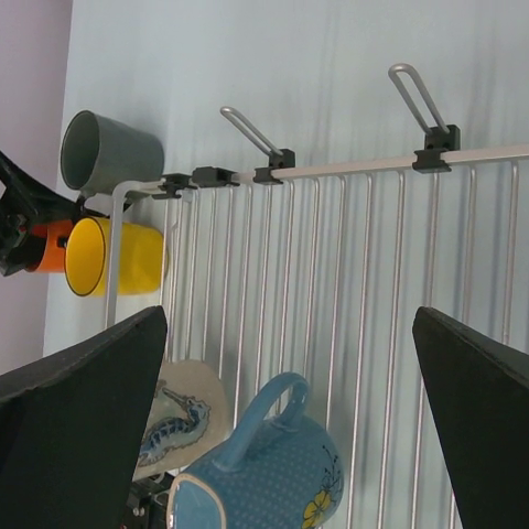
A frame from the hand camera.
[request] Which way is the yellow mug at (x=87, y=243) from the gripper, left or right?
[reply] left
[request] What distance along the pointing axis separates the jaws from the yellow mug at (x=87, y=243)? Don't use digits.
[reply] twenty-four centimetres
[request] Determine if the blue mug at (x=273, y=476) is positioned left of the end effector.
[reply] yes
